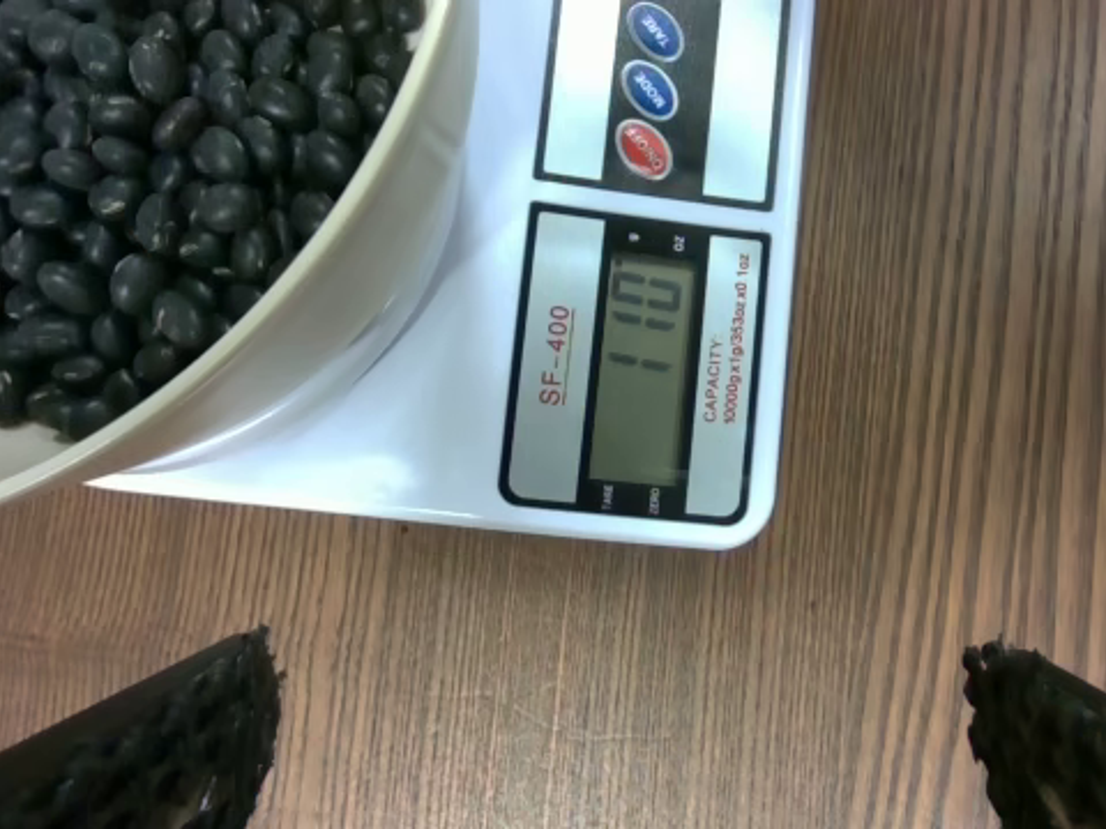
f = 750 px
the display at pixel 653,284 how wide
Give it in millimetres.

About 20 mm across.

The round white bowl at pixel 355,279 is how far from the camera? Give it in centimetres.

9.8 cm from the camera.

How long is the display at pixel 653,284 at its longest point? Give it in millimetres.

Somewhere around 50 mm.

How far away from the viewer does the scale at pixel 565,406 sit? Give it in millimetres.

It's 165 mm away.

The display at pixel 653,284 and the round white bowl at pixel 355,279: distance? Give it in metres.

Approximately 0.082 m.

